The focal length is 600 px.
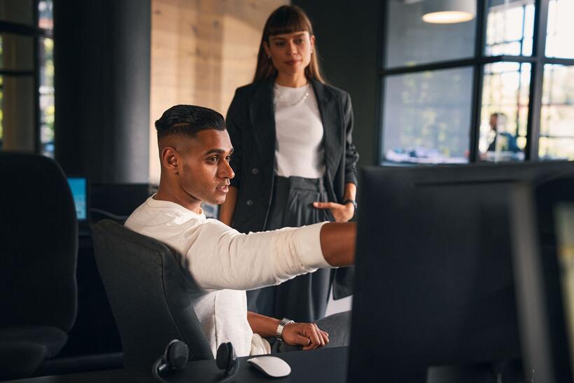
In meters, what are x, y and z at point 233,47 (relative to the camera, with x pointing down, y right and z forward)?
(-1.38, -0.51, 5.70)

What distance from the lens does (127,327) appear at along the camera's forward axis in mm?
1056

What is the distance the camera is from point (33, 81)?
6.35 meters

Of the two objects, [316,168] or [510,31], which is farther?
[510,31]

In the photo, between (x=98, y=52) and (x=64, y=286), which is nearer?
(x=64, y=286)

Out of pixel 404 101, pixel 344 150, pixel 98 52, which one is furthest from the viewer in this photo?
pixel 404 101

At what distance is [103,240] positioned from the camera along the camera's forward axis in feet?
3.51

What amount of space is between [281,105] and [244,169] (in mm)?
267

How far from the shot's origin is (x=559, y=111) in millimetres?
4844

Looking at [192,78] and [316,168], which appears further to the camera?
[192,78]

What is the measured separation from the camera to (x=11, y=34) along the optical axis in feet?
20.0

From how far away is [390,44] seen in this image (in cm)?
580

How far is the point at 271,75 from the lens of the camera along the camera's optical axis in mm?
2205

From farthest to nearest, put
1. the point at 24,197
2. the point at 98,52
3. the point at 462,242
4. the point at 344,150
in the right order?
the point at 98,52 > the point at 344,150 > the point at 24,197 > the point at 462,242

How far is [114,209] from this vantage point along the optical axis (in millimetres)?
2861

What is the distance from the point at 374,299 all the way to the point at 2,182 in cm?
151

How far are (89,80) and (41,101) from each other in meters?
2.65

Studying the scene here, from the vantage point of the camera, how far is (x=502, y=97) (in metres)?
4.84

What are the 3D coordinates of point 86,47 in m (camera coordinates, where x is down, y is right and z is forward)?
(-0.97, -1.35, 4.00)

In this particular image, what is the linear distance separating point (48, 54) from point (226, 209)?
502cm

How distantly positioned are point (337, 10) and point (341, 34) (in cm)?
25

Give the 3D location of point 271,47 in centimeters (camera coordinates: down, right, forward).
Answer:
(-51, -5, 209)

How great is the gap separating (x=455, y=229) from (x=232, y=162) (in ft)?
5.03
